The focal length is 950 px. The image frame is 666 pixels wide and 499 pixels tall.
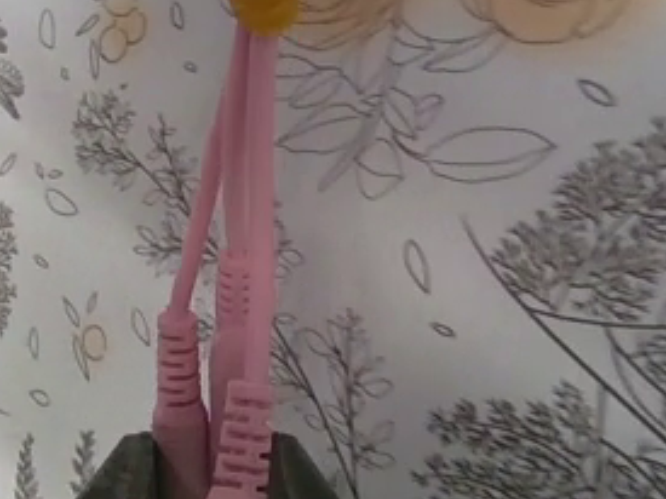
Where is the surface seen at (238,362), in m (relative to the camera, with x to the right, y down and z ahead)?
(-0.016, 0.018, 0.155)

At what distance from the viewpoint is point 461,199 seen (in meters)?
0.155

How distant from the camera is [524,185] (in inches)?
5.89

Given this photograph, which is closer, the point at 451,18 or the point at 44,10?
the point at 451,18

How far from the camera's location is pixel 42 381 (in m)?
0.205

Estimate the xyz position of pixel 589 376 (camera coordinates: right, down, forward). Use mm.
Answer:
(37, 19, 143)

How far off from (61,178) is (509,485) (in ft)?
0.381

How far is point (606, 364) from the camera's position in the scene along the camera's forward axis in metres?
0.141

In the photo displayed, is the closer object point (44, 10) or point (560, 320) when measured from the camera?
point (560, 320)

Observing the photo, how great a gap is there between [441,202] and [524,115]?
0.060 ft

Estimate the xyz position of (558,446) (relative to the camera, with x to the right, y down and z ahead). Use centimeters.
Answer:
(3.3, 3.0, 14.4)

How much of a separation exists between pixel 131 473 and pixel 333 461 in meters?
0.053

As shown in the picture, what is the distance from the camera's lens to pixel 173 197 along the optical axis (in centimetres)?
18.8

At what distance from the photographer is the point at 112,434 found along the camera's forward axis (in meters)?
0.193

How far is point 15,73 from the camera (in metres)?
0.215

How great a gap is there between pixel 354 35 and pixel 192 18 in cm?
3.8

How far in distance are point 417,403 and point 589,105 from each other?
0.172 feet

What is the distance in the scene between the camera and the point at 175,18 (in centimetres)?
19.0

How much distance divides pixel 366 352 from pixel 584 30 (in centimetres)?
6.0

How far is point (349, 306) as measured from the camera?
0.165m
